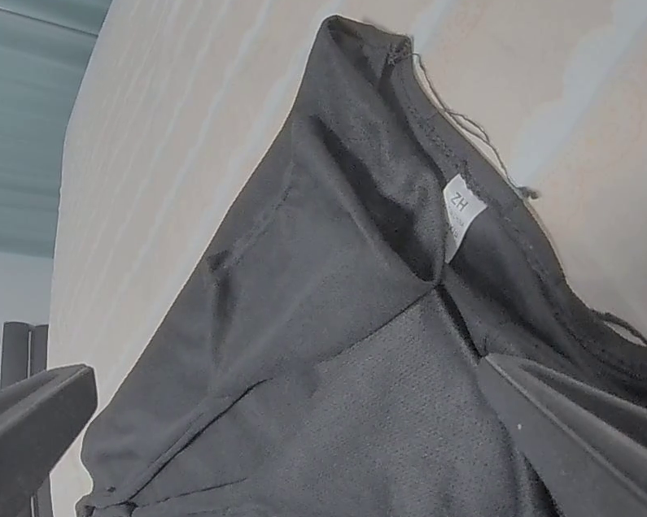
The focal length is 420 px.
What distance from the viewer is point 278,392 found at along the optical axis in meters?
0.22

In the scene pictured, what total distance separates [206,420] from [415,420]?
173 mm

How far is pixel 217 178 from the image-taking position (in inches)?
12.08

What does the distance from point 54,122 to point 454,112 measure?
2.07 meters

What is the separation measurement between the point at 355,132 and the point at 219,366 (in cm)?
15.8

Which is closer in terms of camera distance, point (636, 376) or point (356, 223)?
point (636, 376)

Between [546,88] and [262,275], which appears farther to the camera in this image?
[262,275]

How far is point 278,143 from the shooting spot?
0.24m

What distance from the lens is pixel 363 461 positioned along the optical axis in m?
0.17

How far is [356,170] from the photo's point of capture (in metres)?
0.18

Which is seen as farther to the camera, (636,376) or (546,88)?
(546,88)

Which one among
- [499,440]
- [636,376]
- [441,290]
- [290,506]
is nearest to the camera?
[636,376]

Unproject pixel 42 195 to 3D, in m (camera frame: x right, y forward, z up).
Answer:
(-1.547, 2.008, 0.287)

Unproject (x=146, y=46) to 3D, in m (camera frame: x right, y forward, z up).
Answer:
(-0.267, 0.544, 0.313)

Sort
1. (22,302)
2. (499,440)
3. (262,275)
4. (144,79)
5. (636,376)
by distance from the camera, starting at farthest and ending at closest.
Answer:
(22,302), (144,79), (262,275), (499,440), (636,376)

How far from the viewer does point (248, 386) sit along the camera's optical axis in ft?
0.77

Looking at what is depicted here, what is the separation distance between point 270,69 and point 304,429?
0.22 metres

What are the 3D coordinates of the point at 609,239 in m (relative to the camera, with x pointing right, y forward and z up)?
(0.085, 0.114, 0.002)

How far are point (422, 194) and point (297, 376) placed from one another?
0.349ft

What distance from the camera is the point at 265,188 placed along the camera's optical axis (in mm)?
242

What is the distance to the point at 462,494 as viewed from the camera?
13.3cm

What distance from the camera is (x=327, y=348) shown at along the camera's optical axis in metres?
0.19

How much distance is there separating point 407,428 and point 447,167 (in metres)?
0.10
